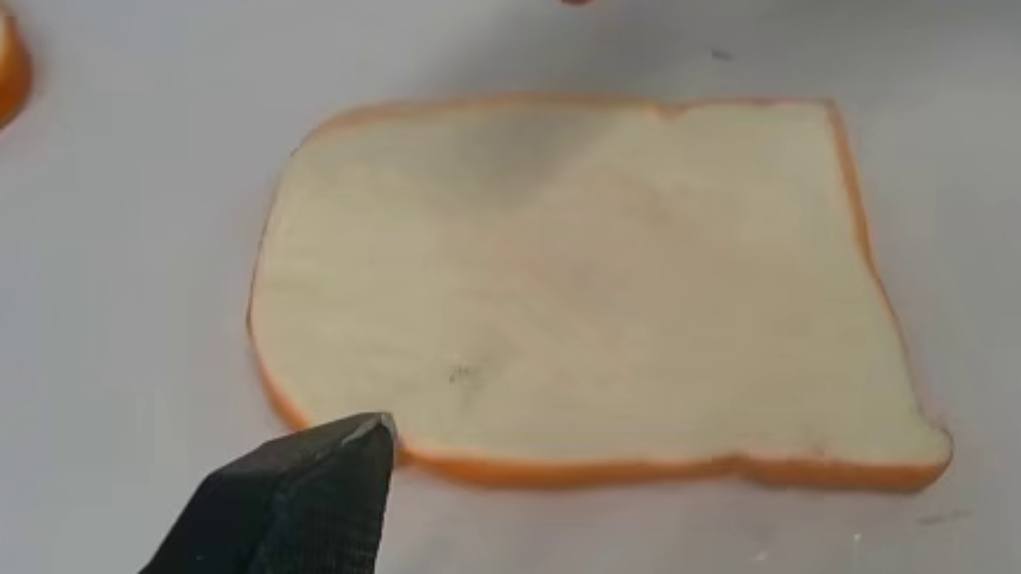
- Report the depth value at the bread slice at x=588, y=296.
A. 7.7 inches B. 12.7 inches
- A.
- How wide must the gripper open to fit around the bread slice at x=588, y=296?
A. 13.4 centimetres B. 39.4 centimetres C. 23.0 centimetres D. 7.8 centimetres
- A.
